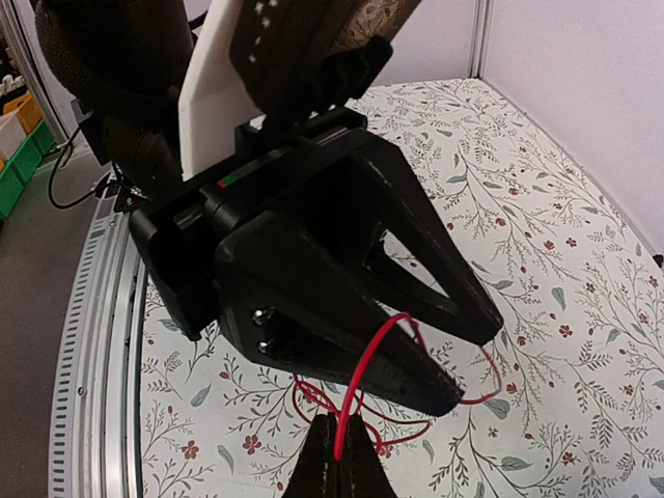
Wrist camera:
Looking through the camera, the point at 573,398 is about 281 millimeters away.
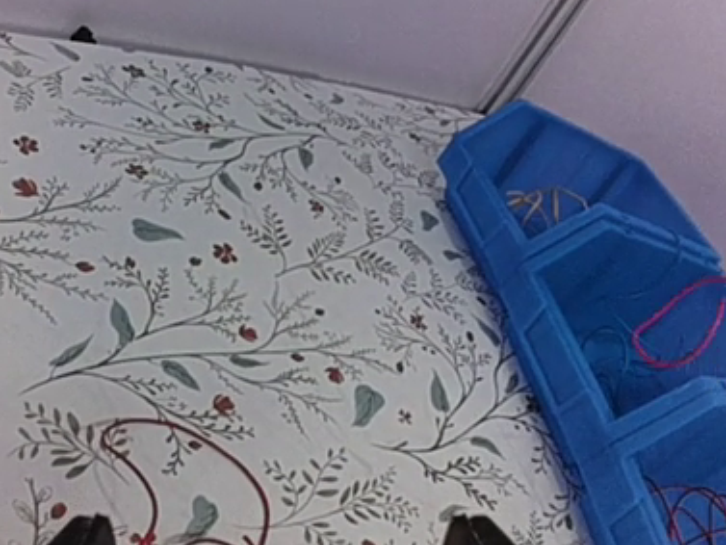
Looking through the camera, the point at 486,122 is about 554 millimeters away.
